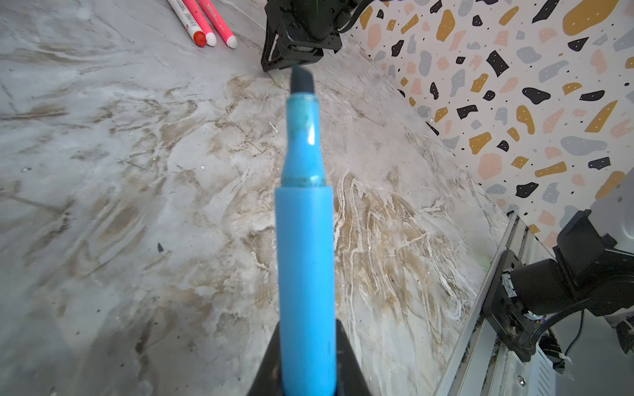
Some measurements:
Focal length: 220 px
Estimate, in the real 3D scene, the distance from point <292, 41> to point <369, 264>. Measure in inches. Spell it out.
Answer: ten inches
Figure out whether point <406, 278> or point <492, 80> is nearer the camera.
Answer: point <406, 278>
Give me the depth of point <369, 264>. Measure in inches. Spell it out.
Answer: nine inches
